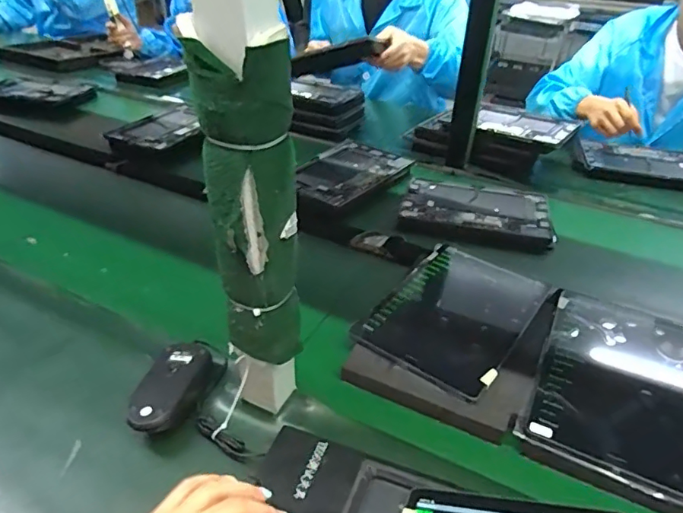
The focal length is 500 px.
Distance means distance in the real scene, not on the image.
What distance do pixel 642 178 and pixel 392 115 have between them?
705 mm

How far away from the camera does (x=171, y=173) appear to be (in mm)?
976

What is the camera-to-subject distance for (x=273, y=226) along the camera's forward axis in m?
0.387

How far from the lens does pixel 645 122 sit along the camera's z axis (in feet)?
4.007

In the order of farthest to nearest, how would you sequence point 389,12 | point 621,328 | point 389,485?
point 389,12 → point 621,328 → point 389,485

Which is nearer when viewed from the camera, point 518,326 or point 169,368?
point 169,368

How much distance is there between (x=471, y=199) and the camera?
92.3 centimetres

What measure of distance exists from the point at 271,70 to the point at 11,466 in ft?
1.447

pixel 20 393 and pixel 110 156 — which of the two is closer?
pixel 20 393

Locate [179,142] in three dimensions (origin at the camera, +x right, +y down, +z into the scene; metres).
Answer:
(-0.335, -0.235, 1.043)

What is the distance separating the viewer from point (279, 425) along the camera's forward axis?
502 millimetres

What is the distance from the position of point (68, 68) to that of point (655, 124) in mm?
1612

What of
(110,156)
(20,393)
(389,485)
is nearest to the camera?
(389,485)

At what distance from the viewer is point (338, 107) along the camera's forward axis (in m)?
1.161

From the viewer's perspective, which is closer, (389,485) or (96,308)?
(389,485)

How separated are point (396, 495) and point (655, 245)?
72.9 cm

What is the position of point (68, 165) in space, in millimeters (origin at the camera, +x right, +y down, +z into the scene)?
(-556, -185, 1033)

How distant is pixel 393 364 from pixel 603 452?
219 mm

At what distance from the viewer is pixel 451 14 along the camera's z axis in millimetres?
1291

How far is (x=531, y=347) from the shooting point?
58.1 centimetres

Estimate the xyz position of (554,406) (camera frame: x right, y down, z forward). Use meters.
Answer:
(0.218, 0.154, 0.505)

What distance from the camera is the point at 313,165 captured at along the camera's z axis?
100.1 centimetres

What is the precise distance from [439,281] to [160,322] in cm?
42.9
